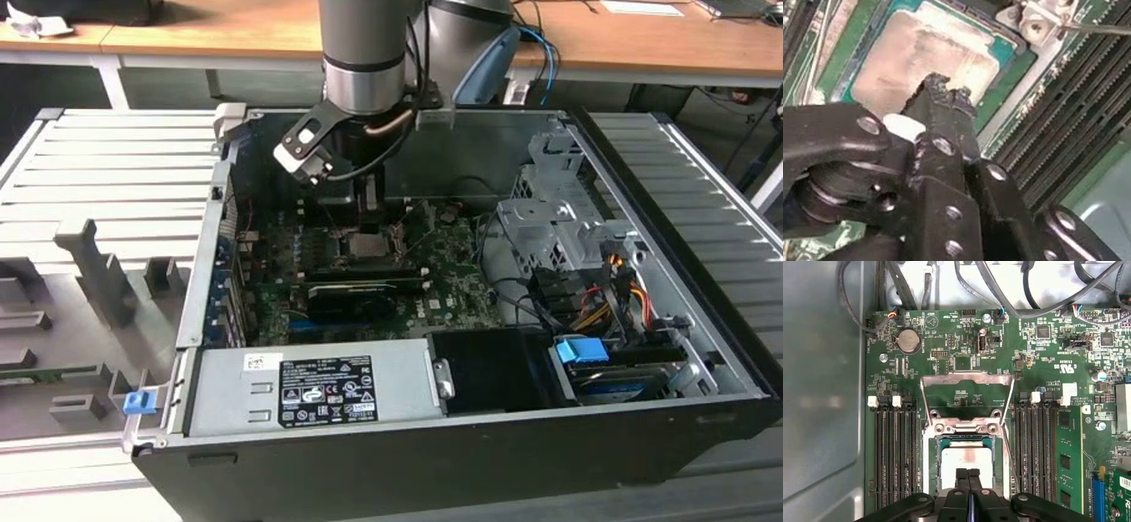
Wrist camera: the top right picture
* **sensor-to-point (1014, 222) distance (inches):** 4
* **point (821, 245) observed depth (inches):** 9
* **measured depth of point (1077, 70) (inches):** 7
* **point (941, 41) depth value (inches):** 7
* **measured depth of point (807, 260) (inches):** 9
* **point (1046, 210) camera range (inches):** 5
